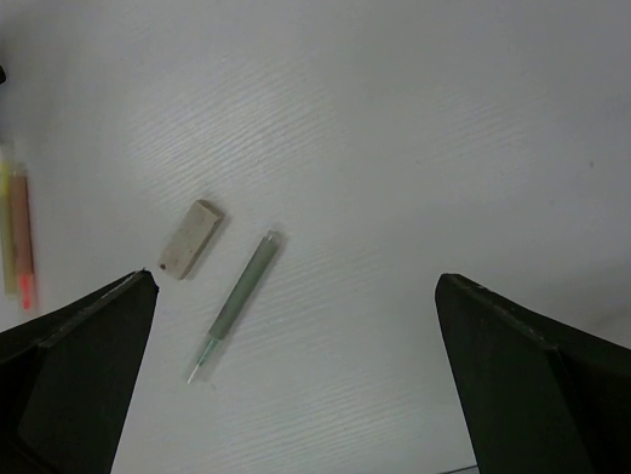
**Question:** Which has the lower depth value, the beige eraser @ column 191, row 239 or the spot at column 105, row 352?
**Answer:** The nearer one is the spot at column 105, row 352.

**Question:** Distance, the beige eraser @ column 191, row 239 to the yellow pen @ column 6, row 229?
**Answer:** Around 15.9 centimeters.

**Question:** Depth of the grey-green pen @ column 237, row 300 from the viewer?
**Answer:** Close to 31.1 centimeters.

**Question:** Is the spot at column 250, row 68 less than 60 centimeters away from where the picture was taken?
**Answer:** yes

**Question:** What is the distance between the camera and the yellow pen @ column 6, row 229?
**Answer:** The yellow pen @ column 6, row 229 sits about 35.0 centimeters away.

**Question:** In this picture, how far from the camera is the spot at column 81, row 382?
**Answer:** That's 10.1 centimeters.

